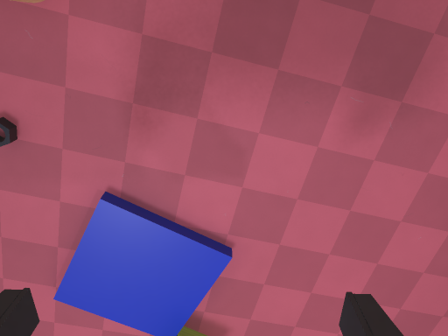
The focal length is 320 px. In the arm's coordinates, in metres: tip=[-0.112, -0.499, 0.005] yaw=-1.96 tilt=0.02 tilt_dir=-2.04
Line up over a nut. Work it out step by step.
Nut: at (8, 131)
Going straight down, the gripper lands at: (201, 186)
Offset right in the image ≈ -0.096 m
Offset up in the image ≈ 0.034 m
Image right, in the arm's axes = (cos(yaw), sin(yaw)) = (cos(-1.96), sin(-1.96)) = (-0.379, -0.925)
Image up, in the arm's axes = (-sin(yaw), cos(yaw)) = (0.925, -0.379)
Move = offset right × image right + offset up × image up = -0.096 × (-0.379, -0.925) + 0.034 × (0.925, -0.379) = (0.068, 0.076) m
Goal = tip + move = (-0.112, -0.499) + (0.068, 0.076) = (-0.044, -0.423) m
Length of the move = √(0.068² + 0.076²) = 0.102 m
Already lined up (within 0.02 m)? 0.102 ≥ 0.02, so no
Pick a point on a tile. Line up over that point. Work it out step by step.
Tile: at (141, 269)
Going straight down, the gripper lands at: (201, 186)
Offset right in the image ≈ -0.037 m
Offset up in the image ≈ -0.052 m
Image right, in the arm's axes = (cos(yaw), sin(yaw)) = (cos(-1.96), sin(-1.96)) = (-0.379, -0.925)
Image up, in the arm's axes = (-sin(yaw), cos(yaw)) = (0.925, -0.379)
Move = offset right × image right + offset up × image up = -0.037 × (-0.379, -0.925) + (-0.052) × (0.925, -0.379) = (-0.034, 0.054) m
Goal = tip + move = (-0.112, -0.499) + (-0.034, 0.054) = (-0.146, -0.445) m
Length of the move = √((-0.034)² + 0.054²) = 0.064 m
Already lined up (within 0.02 m)? 0.064 ≥ 0.02, so no
